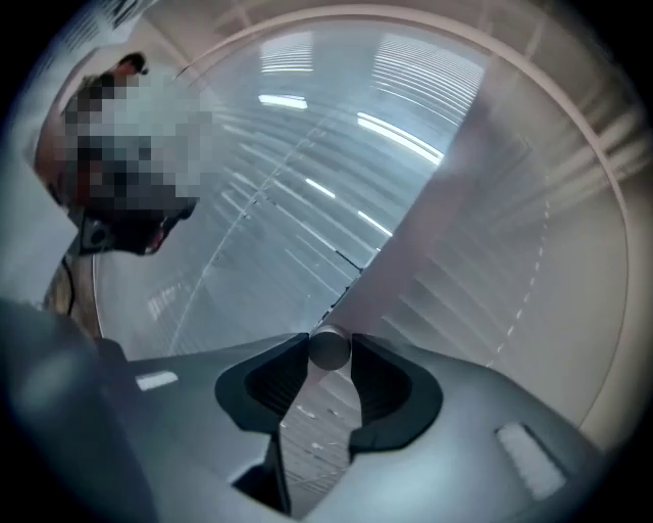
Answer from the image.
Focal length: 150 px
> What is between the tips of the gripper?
A small, round grey object, like a knob or the end of a rod, is between the tips.
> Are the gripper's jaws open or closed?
The jaws are partly closed, with a narrow gap between their tips.
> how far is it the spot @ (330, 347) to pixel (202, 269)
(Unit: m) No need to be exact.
0.19 m
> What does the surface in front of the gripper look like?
It is a large, round, shiny surface with a pale rim, showing bright streaks that look like reflected lights.
